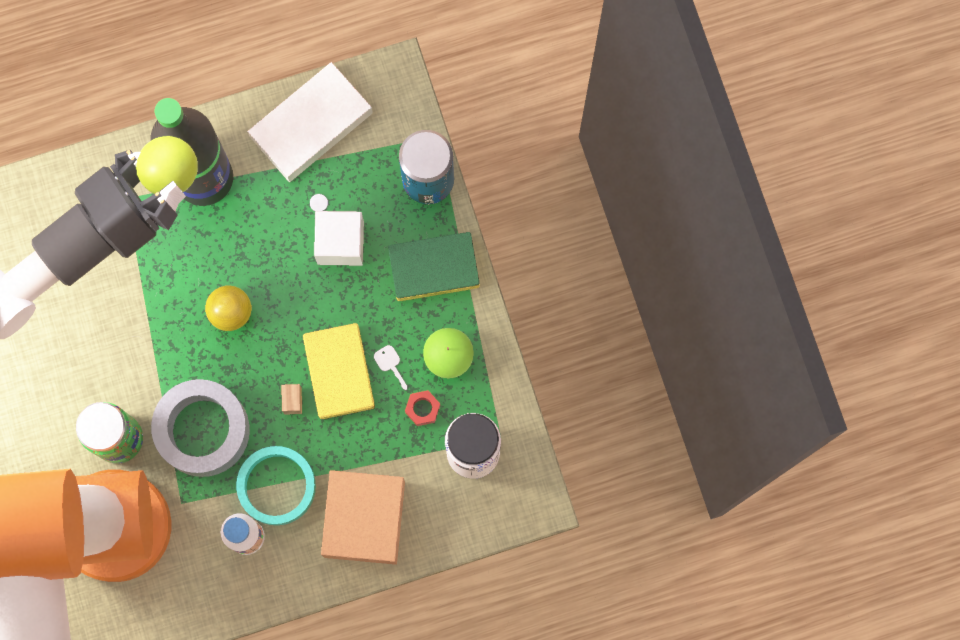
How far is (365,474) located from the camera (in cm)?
243.2

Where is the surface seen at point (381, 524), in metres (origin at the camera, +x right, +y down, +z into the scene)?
(-0.119, 0.246, 2.421)

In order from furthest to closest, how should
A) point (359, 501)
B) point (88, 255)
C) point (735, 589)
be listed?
point (735, 589) → point (359, 501) → point (88, 255)

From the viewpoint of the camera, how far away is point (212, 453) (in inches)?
96.49

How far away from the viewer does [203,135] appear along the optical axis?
7.730ft

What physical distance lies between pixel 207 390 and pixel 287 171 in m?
0.297

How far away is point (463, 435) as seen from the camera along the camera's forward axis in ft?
7.732

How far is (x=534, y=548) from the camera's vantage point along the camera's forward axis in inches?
129.57

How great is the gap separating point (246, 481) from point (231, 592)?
0.450 feet

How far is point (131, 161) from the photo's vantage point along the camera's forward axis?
87.78 inches

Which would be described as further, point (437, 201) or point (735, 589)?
point (735, 589)

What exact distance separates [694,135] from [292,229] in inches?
20.74

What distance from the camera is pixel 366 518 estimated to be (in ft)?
7.948

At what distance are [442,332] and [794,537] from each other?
104.9 cm

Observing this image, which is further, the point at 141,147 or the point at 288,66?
the point at 288,66

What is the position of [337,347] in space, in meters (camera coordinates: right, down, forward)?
(-0.177, 0.034, 2.498)

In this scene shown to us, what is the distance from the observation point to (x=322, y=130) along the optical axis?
2.543 meters

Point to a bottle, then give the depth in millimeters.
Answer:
(204, 146), 2362 millimeters
